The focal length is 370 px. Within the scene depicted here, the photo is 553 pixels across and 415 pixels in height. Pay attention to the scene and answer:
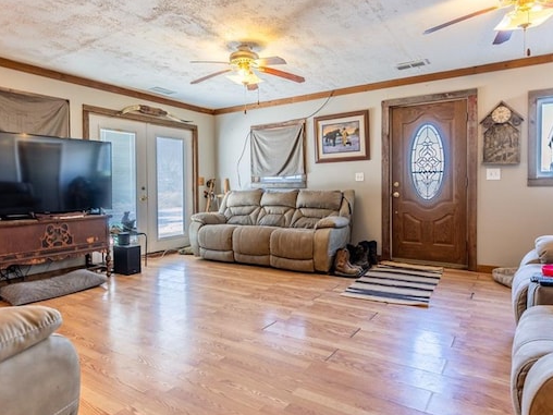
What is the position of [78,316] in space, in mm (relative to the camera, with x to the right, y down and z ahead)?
(-1591, 880, 3035)

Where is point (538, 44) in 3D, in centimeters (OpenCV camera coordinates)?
(256, -160, 349)

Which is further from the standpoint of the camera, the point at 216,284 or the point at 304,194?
the point at 304,194

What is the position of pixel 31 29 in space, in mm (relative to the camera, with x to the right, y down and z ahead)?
(-2093, -1518, 3272)

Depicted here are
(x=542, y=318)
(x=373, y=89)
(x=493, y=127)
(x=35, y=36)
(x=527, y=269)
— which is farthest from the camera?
(x=373, y=89)

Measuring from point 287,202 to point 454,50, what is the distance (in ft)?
9.00

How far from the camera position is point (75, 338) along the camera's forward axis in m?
2.59

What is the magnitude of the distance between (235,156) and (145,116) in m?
1.58

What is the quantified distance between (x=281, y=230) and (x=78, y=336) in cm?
251

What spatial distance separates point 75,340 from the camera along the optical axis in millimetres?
2554

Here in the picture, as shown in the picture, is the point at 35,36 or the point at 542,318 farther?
the point at 35,36

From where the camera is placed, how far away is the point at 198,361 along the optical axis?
7.22ft

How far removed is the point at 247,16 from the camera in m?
2.94

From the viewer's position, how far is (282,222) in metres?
5.19

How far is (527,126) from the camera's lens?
3.93 m

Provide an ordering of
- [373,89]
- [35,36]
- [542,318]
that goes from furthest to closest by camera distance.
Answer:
1. [373,89]
2. [35,36]
3. [542,318]

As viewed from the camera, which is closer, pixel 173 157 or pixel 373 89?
pixel 373 89

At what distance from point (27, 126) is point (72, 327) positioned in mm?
2519

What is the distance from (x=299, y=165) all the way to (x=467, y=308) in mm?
3246

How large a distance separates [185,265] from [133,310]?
5.87ft

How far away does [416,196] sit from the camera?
4.67 metres

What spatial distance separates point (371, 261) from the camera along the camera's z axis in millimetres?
4701

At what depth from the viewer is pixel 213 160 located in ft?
21.7
